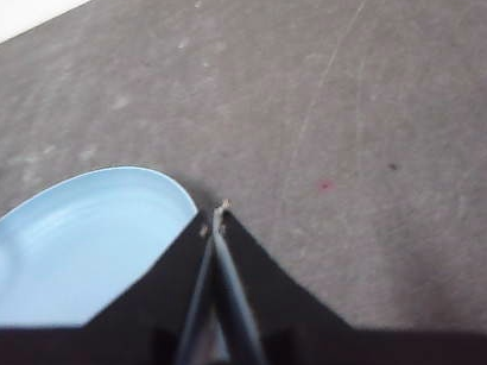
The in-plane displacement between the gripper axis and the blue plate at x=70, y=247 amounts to 0.092 meters to the left and 0.129 meters down.
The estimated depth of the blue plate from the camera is 0.346 meters.
